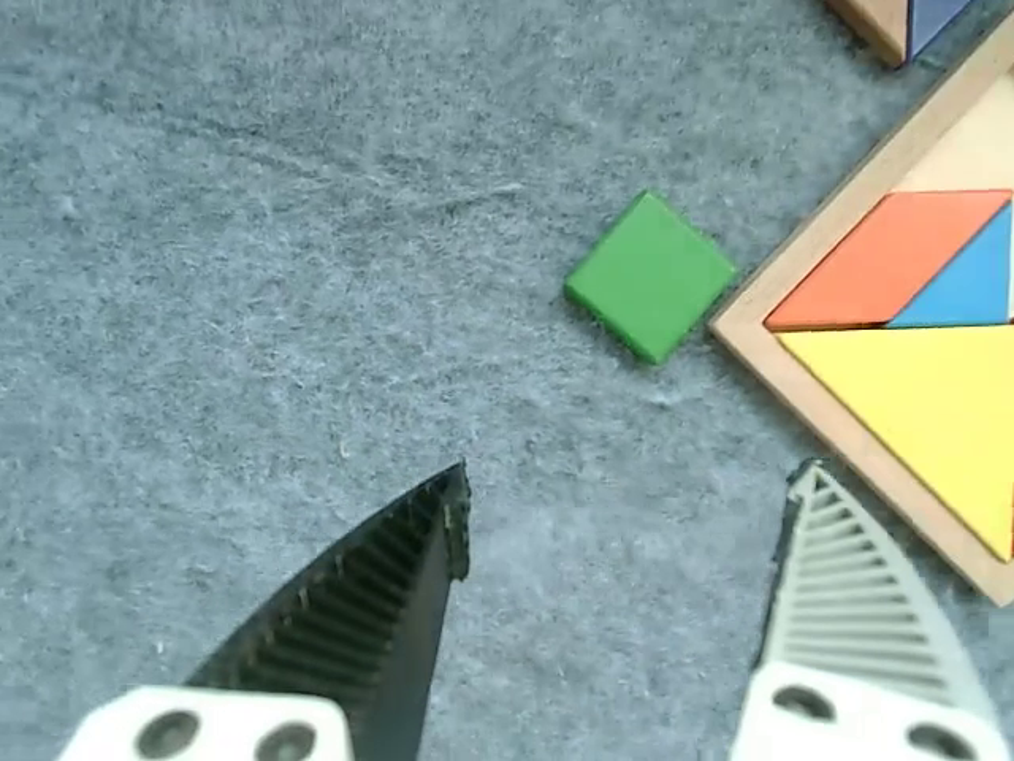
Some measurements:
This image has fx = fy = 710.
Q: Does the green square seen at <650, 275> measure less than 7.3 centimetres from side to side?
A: Yes.
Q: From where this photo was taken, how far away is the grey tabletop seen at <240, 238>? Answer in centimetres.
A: 20.9 centimetres.
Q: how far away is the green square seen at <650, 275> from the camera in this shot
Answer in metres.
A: 0.198 metres.
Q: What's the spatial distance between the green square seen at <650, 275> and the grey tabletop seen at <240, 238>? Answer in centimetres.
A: 11.8 centimetres.
